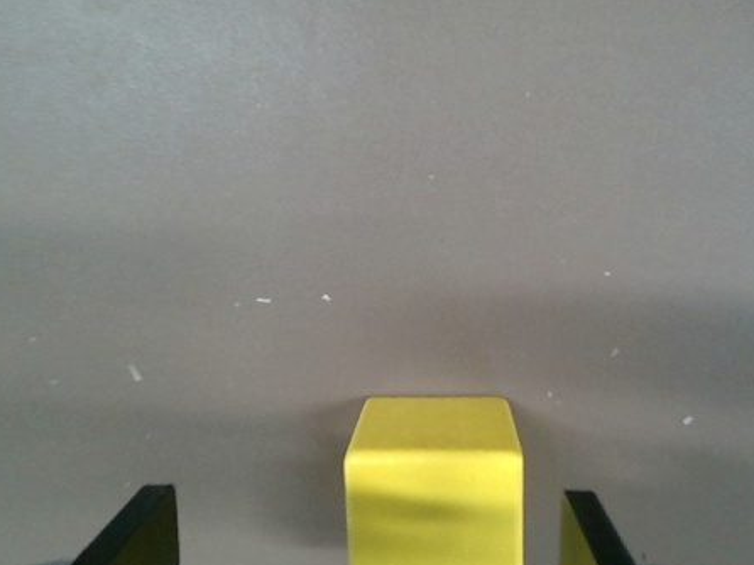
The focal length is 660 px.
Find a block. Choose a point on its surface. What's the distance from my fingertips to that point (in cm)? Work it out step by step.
Where the fingertips would meet: at (375, 506), depth ≈ 16.4 cm
Block: at (435, 528), depth ≈ 18.4 cm
Ahead = object depth - fingertip depth = 18.4 - 16.4 = 2.0 cm
Right of the fingertips ≈ 1.6 cm
Down from the fingertips ≈ 1.4 cm
Distance = √(ahead² + right² + down²) = √(2.0² + 1.6² + 1.4²) = 2.9 cm
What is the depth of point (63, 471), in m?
0.237
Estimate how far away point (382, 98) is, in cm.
21.2
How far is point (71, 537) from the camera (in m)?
0.240
